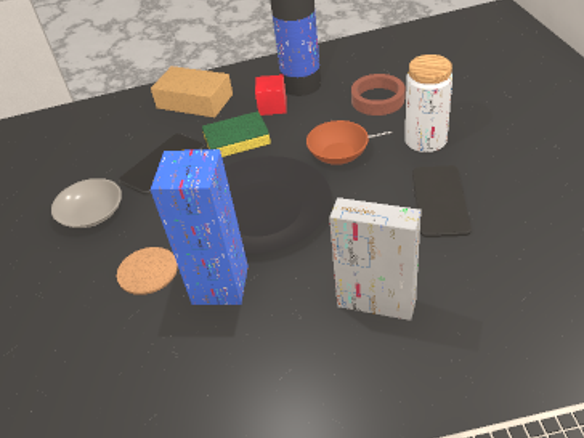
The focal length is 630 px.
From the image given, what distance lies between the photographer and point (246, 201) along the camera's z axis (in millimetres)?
1005

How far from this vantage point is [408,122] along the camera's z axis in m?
1.028

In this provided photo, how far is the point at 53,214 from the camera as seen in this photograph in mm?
998

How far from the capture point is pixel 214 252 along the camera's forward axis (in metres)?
0.790

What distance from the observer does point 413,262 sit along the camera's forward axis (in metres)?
0.732

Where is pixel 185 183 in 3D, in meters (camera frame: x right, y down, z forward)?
(-0.120, -0.040, 0.723)

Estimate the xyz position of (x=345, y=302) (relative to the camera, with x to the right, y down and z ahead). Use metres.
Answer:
(0.071, 0.110, 0.827)

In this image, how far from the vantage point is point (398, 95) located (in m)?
1.134

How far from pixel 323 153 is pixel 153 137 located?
31.8 cm

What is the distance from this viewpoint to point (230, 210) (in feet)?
2.653

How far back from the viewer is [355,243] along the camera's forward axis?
741mm

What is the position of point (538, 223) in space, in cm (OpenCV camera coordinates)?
(35.9, 0.7, 90.9)

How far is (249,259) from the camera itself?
92.1 cm

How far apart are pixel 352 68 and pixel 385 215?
617 millimetres

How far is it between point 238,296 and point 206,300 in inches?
1.86
